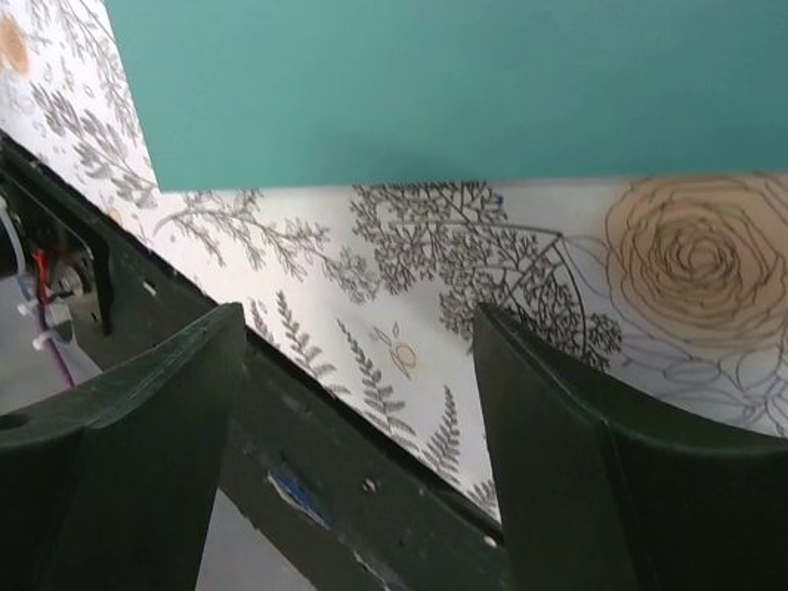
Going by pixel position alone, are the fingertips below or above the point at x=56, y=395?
above
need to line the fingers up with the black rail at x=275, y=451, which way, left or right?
left
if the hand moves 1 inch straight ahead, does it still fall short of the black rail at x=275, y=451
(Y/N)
N
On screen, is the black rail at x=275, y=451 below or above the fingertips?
below
